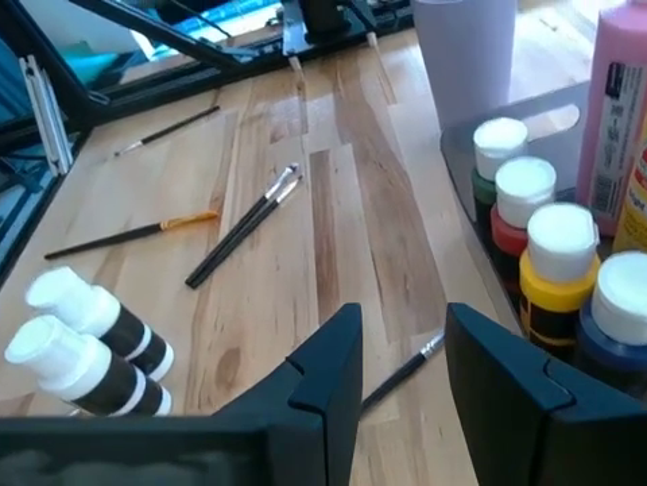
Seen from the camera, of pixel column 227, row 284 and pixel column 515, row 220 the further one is pixel column 227, row 284.
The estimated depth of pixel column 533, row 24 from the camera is 48 cm.
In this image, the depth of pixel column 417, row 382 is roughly 25 cm.
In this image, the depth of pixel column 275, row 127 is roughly 50 cm.
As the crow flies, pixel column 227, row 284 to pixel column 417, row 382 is 17 cm.
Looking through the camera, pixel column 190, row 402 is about 29 cm away.
